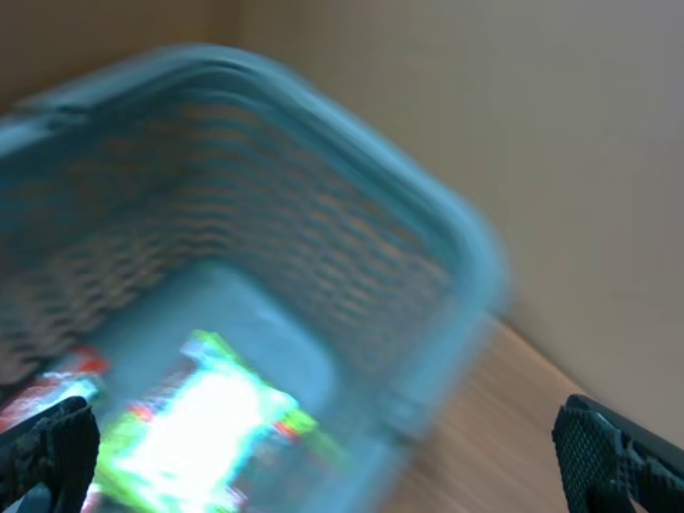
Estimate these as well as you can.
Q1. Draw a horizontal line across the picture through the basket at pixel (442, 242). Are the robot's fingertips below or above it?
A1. Below.

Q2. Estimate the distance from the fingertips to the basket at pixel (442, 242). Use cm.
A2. 26 centimeters.

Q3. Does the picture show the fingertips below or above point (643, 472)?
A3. Above.

